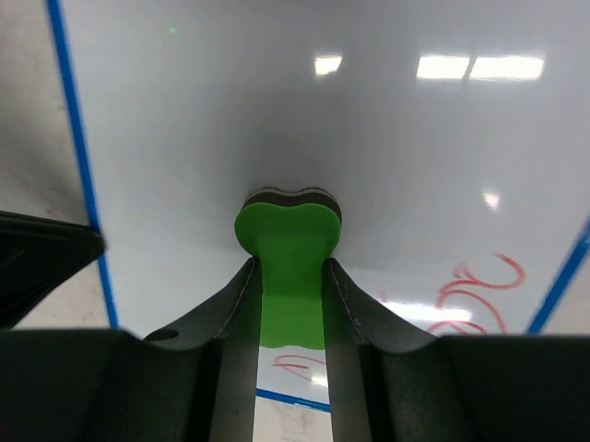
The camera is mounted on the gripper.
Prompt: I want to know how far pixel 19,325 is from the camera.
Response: 22.5 cm

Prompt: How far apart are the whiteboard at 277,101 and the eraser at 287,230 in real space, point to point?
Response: 5.1 cm

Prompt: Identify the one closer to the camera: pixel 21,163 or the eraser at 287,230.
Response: The eraser at 287,230

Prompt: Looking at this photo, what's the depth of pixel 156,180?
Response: 16.9 cm

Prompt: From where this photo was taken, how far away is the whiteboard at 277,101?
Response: 13.8 cm

